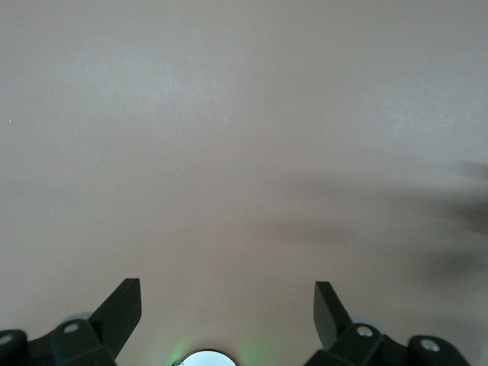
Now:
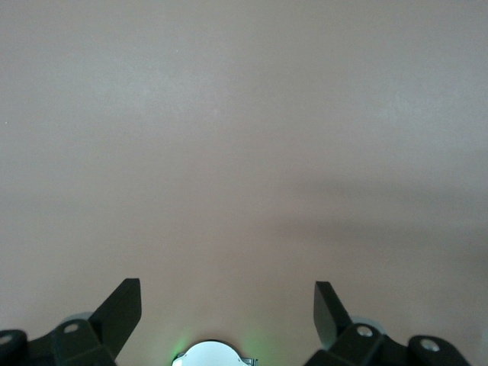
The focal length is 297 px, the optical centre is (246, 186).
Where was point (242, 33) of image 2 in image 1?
[256, 42]
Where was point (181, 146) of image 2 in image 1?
[189, 153]
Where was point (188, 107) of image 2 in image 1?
[198, 114]
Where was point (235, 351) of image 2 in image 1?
[232, 362]
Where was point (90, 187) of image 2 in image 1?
[93, 189]
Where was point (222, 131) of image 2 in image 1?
[230, 140]
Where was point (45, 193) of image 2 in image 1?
[47, 193]
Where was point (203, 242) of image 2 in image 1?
[206, 250]
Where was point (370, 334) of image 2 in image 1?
on the gripper
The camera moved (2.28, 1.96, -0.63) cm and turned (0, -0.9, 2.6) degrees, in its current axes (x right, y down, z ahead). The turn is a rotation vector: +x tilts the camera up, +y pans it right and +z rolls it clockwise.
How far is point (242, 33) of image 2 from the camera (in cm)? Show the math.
Same point in image 1: (256, 42)
Lens distortion: small
Without the rotation = (256, 42) rotated by (0, 0.9, -2.6) degrees = (254, 42)
Shift in x = 254 - 242 = 12 px
Pixels from centre = 254 - 246 = 8 px
Depth = (focal length · move right - pixels from centre · move ahead) / shift = (297 · 2.28 - 8 · (-0.63)) / 12 = (677.16 - (-5.04)) / 12 = 682.2 / 12 = 56.9 cm
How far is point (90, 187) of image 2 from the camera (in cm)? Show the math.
Same point in image 1: (93, 189)
Lens distortion: small
Without the rotation = (93, 189) rotated by (0, 0.9, -2.6) degrees = (99, 196)
Shift in x = 99 - 90 = 9 px, too small to triangulate
Depth ≈ 63.2 cm
